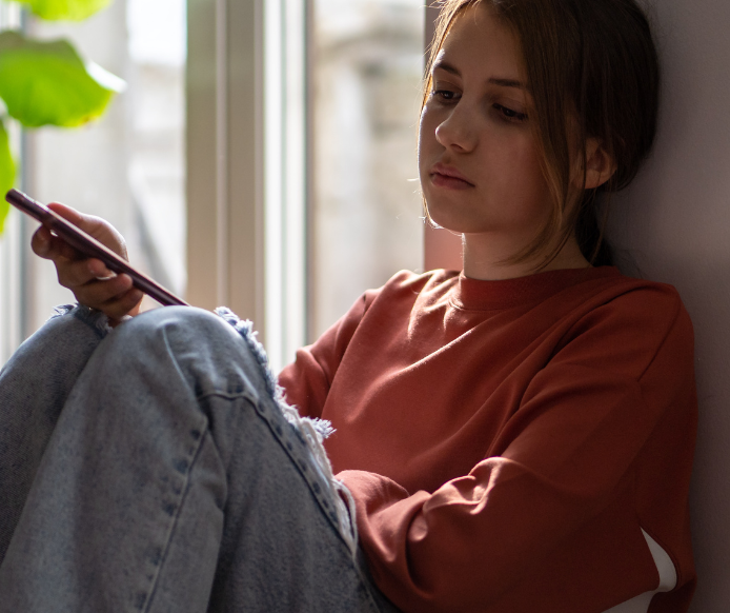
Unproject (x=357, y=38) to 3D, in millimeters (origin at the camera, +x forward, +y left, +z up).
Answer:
(1629, 14, 474)

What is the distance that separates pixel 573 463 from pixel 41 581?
440 millimetres

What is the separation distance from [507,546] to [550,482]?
0.06m

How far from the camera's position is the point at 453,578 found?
0.76 metres

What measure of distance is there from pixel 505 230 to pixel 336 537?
16.0 inches

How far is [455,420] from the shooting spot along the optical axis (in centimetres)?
96

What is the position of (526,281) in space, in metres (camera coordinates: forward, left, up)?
(1.00, -0.18, 0.03)

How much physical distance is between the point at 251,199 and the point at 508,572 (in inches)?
41.7

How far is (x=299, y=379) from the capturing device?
3.87 feet

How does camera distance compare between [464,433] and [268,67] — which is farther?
[268,67]

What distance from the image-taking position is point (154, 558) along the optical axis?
70cm

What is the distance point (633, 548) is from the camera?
2.77 ft

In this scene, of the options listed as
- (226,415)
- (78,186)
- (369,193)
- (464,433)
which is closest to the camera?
(226,415)

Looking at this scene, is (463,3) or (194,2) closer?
(463,3)

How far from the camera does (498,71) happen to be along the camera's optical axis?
0.96 metres

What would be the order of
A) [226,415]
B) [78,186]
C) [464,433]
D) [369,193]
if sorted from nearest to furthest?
[226,415] < [464,433] < [369,193] < [78,186]

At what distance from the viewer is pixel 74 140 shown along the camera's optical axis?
88.3 inches

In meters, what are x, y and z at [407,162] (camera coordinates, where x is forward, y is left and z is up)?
(1.58, -0.07, 0.25)

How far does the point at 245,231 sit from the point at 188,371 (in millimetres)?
979

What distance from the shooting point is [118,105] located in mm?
2110

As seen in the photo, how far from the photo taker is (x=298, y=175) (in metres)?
1.73

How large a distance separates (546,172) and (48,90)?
1.20 metres

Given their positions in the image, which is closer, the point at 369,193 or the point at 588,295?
the point at 588,295
